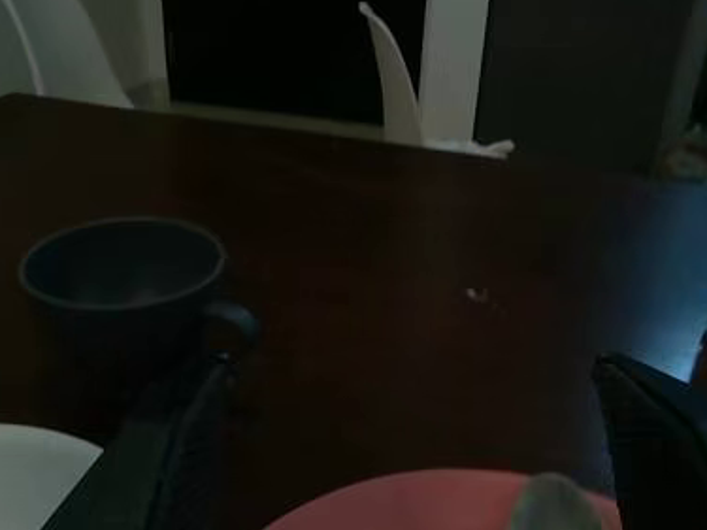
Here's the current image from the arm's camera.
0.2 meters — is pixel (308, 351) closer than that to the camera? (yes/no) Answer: No.
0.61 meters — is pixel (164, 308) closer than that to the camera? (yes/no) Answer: Yes.
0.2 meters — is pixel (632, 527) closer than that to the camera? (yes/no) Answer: Yes.
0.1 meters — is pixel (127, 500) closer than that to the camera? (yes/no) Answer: Yes.
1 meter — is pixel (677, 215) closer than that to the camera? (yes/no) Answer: Yes.
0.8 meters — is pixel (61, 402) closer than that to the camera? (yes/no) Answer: Yes.
